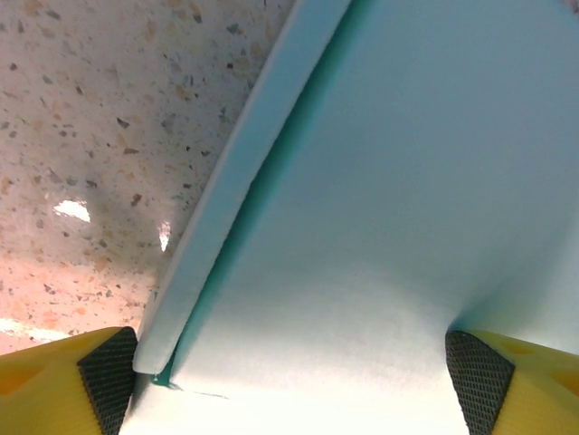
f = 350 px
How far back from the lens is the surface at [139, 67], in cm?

Around 8.7 cm.

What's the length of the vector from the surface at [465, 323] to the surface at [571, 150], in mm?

Close to 65 mm.

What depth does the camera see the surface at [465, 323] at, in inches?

4.2 in, roughly.

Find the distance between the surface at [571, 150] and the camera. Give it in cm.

Its depth is about 11.2 cm.

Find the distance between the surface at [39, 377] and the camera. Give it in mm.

About 65 mm.

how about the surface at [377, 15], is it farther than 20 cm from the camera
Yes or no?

No

